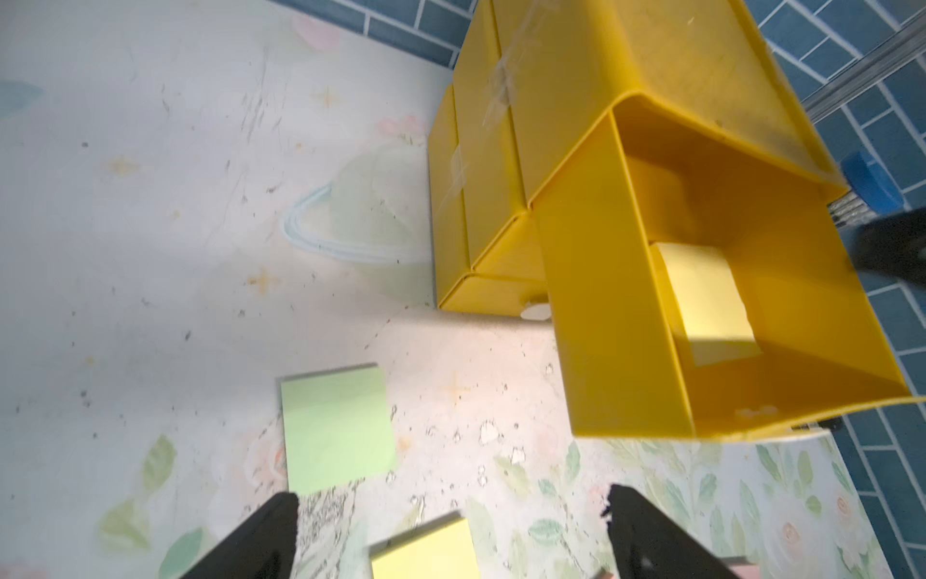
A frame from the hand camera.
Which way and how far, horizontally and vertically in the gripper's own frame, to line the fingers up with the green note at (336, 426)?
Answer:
In the gripper frame, pointing the fingers straight at the green note at (336, 426) calls for a shift of 9 cm to the left and 10 cm down.
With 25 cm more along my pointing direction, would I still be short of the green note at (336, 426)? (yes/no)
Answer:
No
